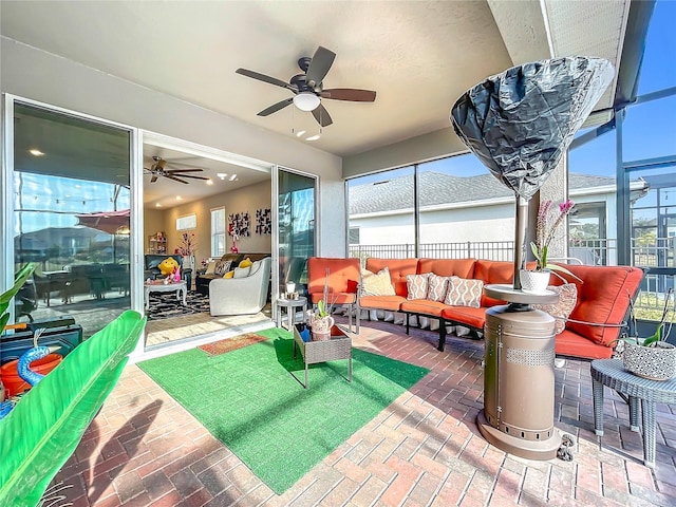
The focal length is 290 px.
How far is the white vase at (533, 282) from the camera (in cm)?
178.3
